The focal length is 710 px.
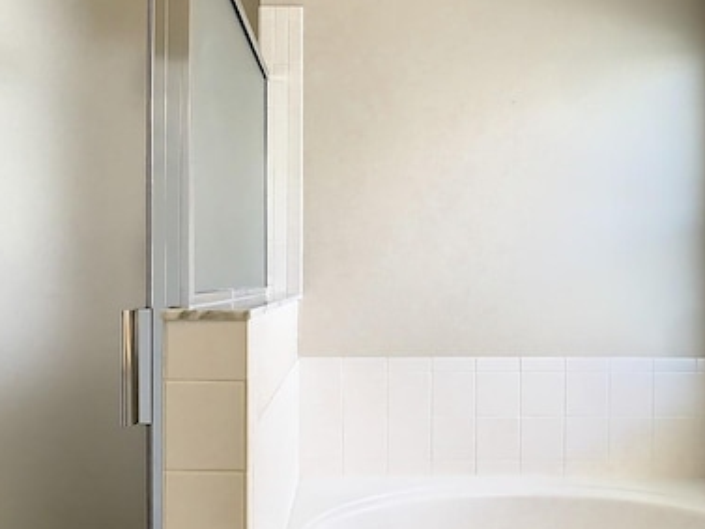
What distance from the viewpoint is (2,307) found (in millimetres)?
1181

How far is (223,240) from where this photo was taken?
153 centimetres

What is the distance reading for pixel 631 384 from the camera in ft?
7.48

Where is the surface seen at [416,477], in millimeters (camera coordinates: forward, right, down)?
(2240, 203, 682)

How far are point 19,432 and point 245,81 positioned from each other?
1.05 m

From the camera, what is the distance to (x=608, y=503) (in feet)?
6.81

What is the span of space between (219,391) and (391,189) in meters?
1.33

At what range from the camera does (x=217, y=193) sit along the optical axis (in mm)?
1482

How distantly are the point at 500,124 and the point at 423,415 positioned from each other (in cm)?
96

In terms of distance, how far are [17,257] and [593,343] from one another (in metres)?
1.75

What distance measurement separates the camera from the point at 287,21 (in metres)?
2.31

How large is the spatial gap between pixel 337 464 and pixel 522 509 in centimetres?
59

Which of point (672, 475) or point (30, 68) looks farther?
point (672, 475)

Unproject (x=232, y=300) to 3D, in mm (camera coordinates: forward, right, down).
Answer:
(1522, -257, 78)

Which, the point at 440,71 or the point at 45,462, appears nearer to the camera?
the point at 45,462

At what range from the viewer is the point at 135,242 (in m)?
1.17

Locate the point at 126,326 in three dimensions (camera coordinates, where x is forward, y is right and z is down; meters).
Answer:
(1.15, -0.37, 0.10)

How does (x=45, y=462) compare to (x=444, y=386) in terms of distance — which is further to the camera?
(x=444, y=386)

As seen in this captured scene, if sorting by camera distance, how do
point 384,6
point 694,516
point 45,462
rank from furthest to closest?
point 384,6 → point 694,516 → point 45,462

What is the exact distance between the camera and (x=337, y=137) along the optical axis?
2.30 meters

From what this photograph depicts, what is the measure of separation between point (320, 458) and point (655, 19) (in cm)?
177

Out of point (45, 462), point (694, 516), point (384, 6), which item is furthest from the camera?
point (384, 6)

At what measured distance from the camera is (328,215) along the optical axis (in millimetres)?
2287
